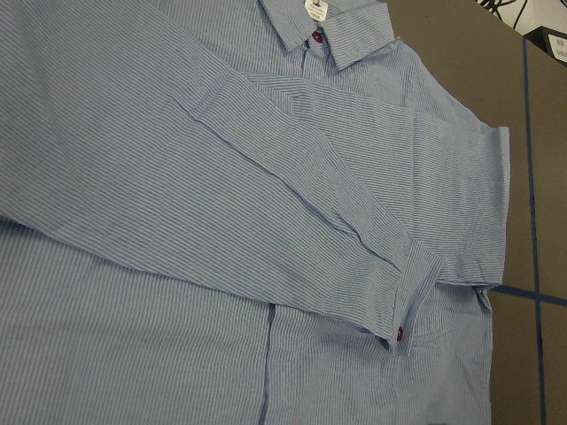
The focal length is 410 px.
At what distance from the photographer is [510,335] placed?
489mm

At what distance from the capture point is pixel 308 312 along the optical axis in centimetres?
34.7

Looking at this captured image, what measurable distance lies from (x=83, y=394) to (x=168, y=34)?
10.52 inches

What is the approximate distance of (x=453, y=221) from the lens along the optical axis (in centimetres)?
46.0

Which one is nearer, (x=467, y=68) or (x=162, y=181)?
(x=162, y=181)

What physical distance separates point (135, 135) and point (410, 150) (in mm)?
287

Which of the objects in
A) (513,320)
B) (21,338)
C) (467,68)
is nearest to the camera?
(21,338)

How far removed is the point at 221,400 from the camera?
298 mm

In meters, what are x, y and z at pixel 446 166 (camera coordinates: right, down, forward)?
(0.188, -0.055, 0.476)

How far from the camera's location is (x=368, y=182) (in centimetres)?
40.9

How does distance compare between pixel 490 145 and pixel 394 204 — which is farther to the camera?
pixel 490 145

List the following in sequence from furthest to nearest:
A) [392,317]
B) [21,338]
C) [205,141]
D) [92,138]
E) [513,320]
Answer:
[513,320] > [392,317] > [205,141] > [92,138] > [21,338]

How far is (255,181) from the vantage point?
33.7 cm

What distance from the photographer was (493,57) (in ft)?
1.908

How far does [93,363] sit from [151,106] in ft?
0.604

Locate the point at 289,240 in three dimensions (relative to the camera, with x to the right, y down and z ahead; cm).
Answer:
(0.4, 2.2, 34.8)

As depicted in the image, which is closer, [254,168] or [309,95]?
[254,168]

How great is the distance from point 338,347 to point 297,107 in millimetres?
218

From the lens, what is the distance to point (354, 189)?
1.302 ft

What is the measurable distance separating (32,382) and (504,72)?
655mm

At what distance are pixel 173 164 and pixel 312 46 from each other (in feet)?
0.623

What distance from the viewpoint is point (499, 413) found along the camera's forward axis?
0.453 metres

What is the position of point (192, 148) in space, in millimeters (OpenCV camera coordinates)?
(-71, -52, 321)
